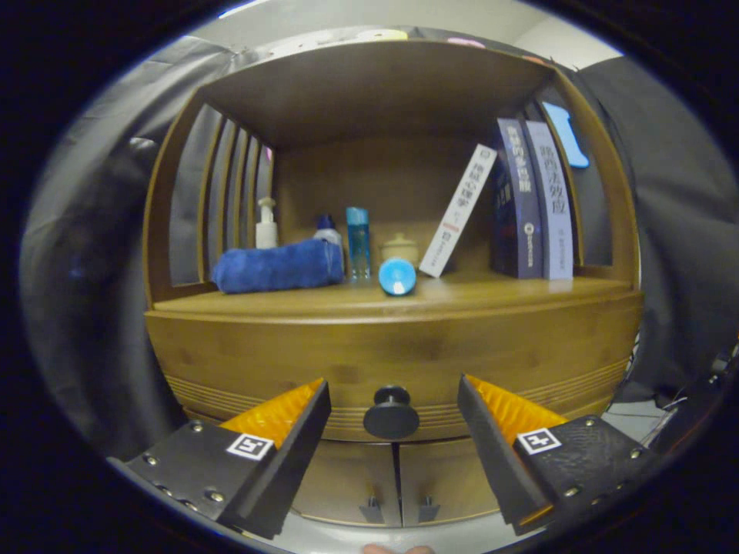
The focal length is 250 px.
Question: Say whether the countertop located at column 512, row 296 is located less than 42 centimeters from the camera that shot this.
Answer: yep

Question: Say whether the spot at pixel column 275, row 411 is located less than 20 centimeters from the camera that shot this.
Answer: yep

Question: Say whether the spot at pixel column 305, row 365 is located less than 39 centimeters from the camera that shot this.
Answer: yep

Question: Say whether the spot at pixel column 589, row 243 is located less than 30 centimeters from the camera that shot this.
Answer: nope

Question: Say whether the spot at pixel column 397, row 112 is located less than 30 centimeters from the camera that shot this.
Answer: nope

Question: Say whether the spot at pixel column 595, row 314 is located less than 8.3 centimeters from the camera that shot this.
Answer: nope

